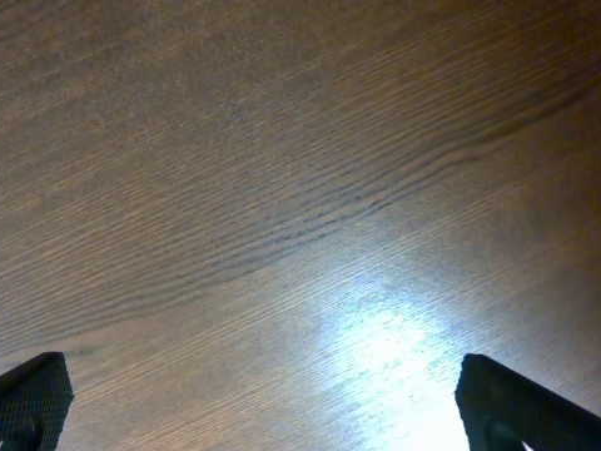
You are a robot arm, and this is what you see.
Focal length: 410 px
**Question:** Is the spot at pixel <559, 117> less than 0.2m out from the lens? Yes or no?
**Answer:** no

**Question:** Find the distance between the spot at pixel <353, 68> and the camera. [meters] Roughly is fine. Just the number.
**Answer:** 0.23

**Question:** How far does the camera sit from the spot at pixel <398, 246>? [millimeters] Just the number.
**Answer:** 267

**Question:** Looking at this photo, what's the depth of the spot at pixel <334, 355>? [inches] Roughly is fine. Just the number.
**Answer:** 11

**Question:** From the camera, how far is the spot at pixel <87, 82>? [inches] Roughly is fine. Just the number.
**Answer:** 8

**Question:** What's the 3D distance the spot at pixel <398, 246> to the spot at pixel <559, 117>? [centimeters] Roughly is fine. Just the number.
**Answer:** 13

